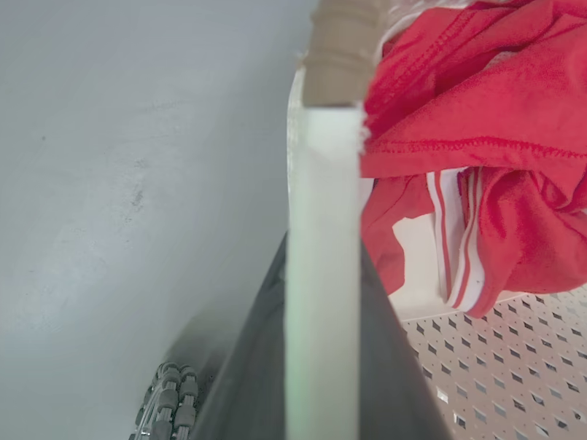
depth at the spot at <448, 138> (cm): 15
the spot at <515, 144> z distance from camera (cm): 15
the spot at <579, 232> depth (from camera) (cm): 19
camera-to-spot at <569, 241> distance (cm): 19
